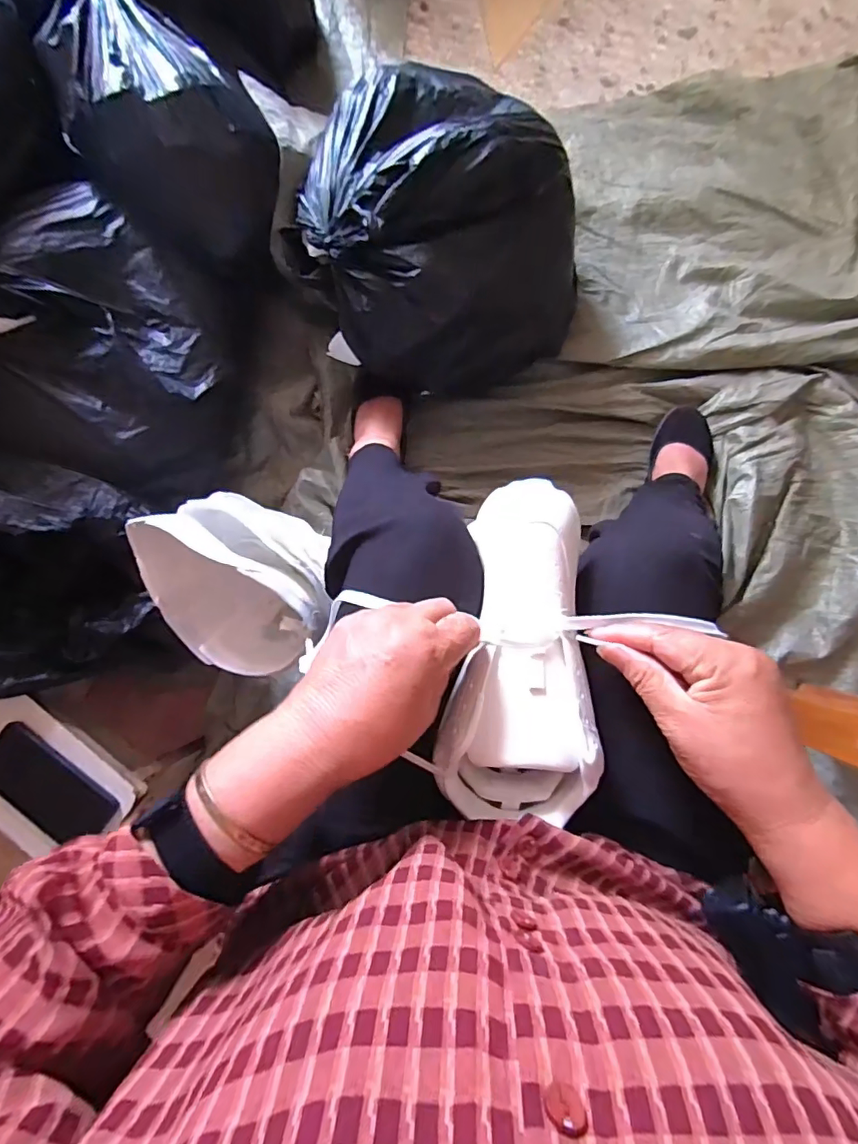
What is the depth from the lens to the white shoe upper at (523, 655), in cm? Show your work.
Edge pixels: (538, 478), (513, 820)
Physical span parallel to the image plane ≈ 24.8 cm
Apparent span = √((538 − 513)² + (820 − 478)²) = 343 px
Focal length ≈ 520 px
Depth = focal length × physical span / apparent span = 520 × 24.8 / 343 = 37.6 cm
